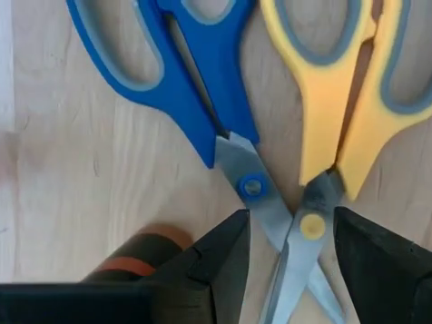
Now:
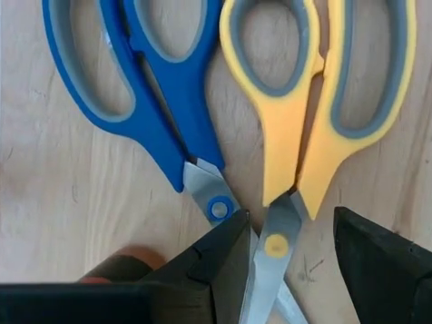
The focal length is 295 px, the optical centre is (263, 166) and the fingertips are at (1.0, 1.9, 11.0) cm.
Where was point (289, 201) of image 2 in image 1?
[327, 182]
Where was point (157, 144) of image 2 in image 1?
[186, 116]
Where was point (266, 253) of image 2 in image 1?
[301, 234]
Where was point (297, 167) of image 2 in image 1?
[338, 144]
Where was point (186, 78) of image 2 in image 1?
[220, 42]
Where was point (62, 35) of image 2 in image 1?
out of view
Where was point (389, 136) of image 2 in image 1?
out of view
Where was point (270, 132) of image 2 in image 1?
[310, 105]
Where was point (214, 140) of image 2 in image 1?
[249, 112]
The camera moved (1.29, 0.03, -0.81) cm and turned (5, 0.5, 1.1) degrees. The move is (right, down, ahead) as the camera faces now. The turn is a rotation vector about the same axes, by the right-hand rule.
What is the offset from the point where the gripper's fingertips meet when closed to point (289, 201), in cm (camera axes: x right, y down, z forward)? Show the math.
In image 1: (327, 182)
Lens distortion: small
Corrected for the turn = (327, 182) rotated by (-5, -0.5, -1.1) degrees = (325, 207)
Disparity in x = 325 − 289 = 36 px
Pixels from centre = 325 − 263 = 62 px
Depth = (focal length × move right − pixels from centre × move ahead) / disparity = (295 × 1.29 − 62 × (-0.81)) / 36 = (380.55 − (-50.22)) / 36 = 430.77 / 36 = 12.0 cm
Right of the camera = (x − centre x) × depth / focal length = (289 − 263) × 12.0 / 295 = 1.1 cm
Down from the camera = (y − centre y) × depth / focal length = (201 − 166) × 12.0 / 295 = 1.4 cm
From the fingertips = (right, down, depth) − fingertips = (1.1, 1.4, 12.0) − (1.0, 1.9, 11.0) = (0.1, -0.5, 1.0) cm
Would the fingertips close on that exact spot? maybe
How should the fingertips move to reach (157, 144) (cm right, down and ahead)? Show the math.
In image 1: (186, 116)
Lens distortion: small
Corrected for the turn = (186, 116) rotated by (-5, -0.5, -1.1) degrees = (183, 144)
Disparity in x = 183 − 157 = 26 px
Pixels from centre = 183 − 263 = -80 px
Depth = (focal length × move right − pixels from centre × move ahead) / disparity = (295 × 1.29 − (-80) × (-0.81)) / 26 = (380.55 − 64.8) / 26 = 315.75 / 26 = 12.1 cm
Right of the camera = (x − centre x) × depth / focal length = (157 − 263) × 12.1 / 295 = -4.3 cm
Down from the camera = (y − centre y) × depth / focal length = (144 − 166) × 12.1 / 295 = -0.9 cm
From the fingertips = (right, down, depth) − fingertips = (-4.3, -0.9, 12.1) − (1.0, 1.9, 11.0) = (-5.3, -2.8, 1.1) cm
Would the fingertips close on that exact spot? no
